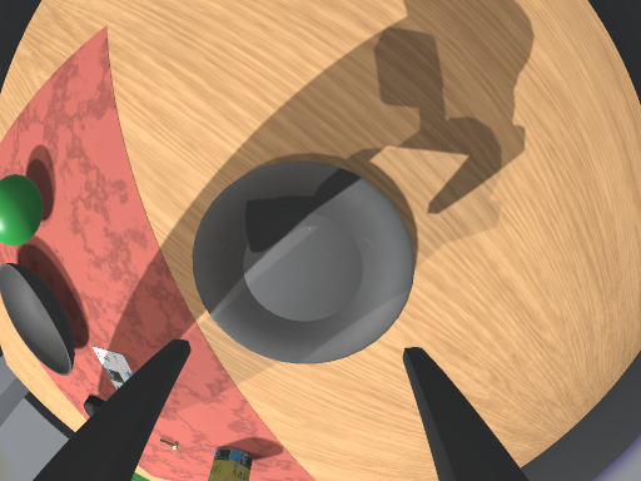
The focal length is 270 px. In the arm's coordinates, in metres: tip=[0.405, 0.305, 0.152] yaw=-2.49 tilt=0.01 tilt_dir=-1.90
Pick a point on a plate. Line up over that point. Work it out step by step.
Plate: at (303, 262)
Where the gripper would land: (302, 270)
Offset right in the picture ≈ 0.001 m
Offset up in the picture ≈ 0.006 m
Picture right, in the arm's axes = (cos(yaw), sin(yaw)) = (cos(-2.49), sin(-2.49)) = (-0.795, -0.606)
Picture up, in the arm's axes = (-sin(yaw), cos(yaw)) = (0.606, -0.795)
Move = offset right × picture right + offset up × picture up = 0.001 × (-0.795, -0.606) + 0.006 × (0.606, -0.795) = (0.003, -0.005) m
Target = tip + move = (0.405, 0.305) + (0.003, -0.005) = (0.408, 0.300) m
Distance to move = √(0.003² + (-0.005)²) = 0.006 m
Lined up already (within 0.02 m)? 0.006 < 0.02, so yes
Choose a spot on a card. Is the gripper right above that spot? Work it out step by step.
Card: at (114, 366)
Where the gripper would land: (302, 270)
Offset right in the picture ≈ -0.228 m
Offset up in the picture ≈ -0.138 m
Picture right, in the arm's axes = (cos(yaw), sin(yaw)) = (cos(-2.49), sin(-2.49)) = (-0.795, -0.606)
Picture up, in the arm's axes = (-sin(yaw), cos(yaw)) = (0.606, -0.795)
Move = offset right × picture right + offset up × picture up = -0.228 × (-0.795, -0.606) + (-0.138) × (0.606, -0.795) = (0.098, 0.248) m
Target = tip + move = (0.405, 0.305) + (0.098, 0.248) = (0.503, 0.553) m
Distance to move = √(0.098² + 0.248²) = 0.267 m
Lined up (within 0.02 m)? 0.267 ≥ 0.02, so no
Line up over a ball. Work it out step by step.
Ball: at (28, 209)
Where the gripper would land: (302, 270)
Offset right in the picture ≈ -0.241 m
Offset up in the picture ≈ 0.057 m
Picture right, in the arm's axes = (cos(yaw), sin(yaw)) = (cos(-2.49), sin(-2.49)) = (-0.795, -0.606)
Picture up, in the arm's axes = (-sin(yaw), cos(yaw)) = (0.606, -0.795)
Move = offset right × picture right + offset up × picture up = -0.241 × (-0.795, -0.606) + 0.057 × (0.606, -0.795) = (0.226, 0.101) m
Target = tip + move = (0.405, 0.305) + (0.226, 0.101) = (0.631, 0.406) m
Distance to move = √(0.226² + 0.101²) = 0.248 m
Lined up already (within 0.02 m)? 0.248 ≥ 0.02, so no
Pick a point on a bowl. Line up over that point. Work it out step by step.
Bowl: at (38, 317)
Where the gripper would land: (302, 270)
Offset right in the picture ≈ -0.363 m
Offset up in the picture ≈ -0.089 m
Picture right, in the arm's axes = (cos(yaw), sin(yaw)) = (cos(-2.49), sin(-2.49)) = (-0.795, -0.606)
Picture up, in the arm's axes = (-sin(yaw), cos(yaw)) = (0.606, -0.795)
Move = offset right × picture right + offset up × picture up = -0.363 × (-0.795, -0.606) + (-0.089) × (0.606, -0.795) = (0.235, 0.291) m
Target = tip + move = (0.405, 0.305) + (0.235, 0.291) = (0.640, 0.596) m
Distance to move = √(0.235² + 0.291²) = 0.374 m
Lined up already (within 0.02 m)? 0.374 ≥ 0.02, so no
